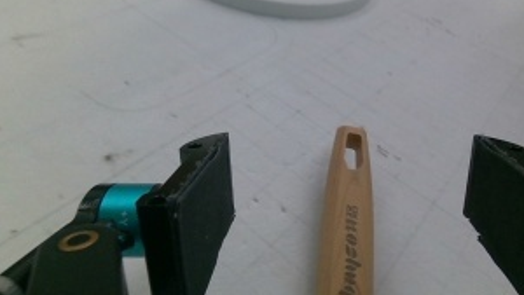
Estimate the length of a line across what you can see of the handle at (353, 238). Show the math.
Physical size ≈ 2.1 cm
Opposite edges: (322, 238), (372, 238)
Size in the image = 372 - 322 = 50 px
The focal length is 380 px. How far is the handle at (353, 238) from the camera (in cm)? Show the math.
Distance = focal length * physical size / size in the image = 380 * 2.1 / 50 = 16.0 cm
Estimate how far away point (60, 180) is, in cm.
17.3
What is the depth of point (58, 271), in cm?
5.7
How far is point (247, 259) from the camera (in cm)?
16.5
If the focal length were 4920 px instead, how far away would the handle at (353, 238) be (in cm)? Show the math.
Distance = focal length * physical size / size in the image = 4920 * 2.1 / 50 = 206.6 cm
